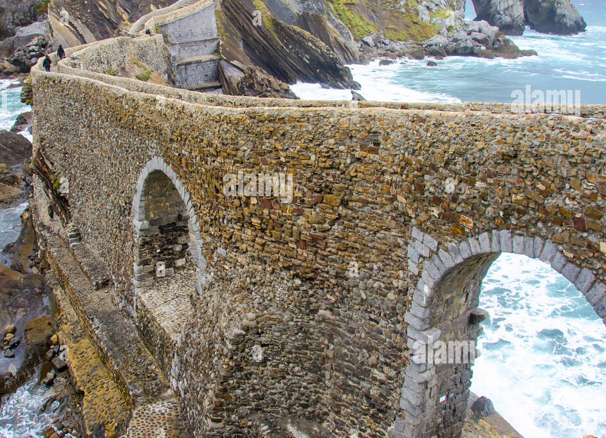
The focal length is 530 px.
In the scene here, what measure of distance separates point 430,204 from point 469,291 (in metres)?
1.62

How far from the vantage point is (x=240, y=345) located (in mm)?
7923

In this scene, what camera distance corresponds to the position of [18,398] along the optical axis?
12.0 m

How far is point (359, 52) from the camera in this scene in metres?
54.8

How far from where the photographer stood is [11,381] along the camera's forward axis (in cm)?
1228

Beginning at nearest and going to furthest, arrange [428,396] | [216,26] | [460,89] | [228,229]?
[428,396] < [228,229] < [216,26] < [460,89]

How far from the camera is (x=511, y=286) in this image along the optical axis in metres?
19.1

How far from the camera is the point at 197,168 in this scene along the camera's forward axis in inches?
348

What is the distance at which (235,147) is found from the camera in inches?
317

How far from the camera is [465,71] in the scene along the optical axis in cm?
5161

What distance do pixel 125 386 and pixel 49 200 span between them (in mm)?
9706

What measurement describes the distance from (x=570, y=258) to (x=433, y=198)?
157 cm

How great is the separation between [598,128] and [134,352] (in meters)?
9.16

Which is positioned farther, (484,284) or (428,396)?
(484,284)

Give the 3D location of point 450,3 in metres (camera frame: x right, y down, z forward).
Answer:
(19.36, -28.50, 71.96)

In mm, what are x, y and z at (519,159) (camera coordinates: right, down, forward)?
(2259, -629, 5790)

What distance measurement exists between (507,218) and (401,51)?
54962 mm

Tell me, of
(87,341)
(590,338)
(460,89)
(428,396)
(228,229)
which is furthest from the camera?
(460,89)

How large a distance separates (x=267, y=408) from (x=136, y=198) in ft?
17.5

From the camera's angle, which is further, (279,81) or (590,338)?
(279,81)

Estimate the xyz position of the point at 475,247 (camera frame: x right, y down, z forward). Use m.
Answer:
(1.94, 0.32, 6.19)

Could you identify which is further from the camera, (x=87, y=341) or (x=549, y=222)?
(x=87, y=341)

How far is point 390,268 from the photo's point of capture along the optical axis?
7061 mm
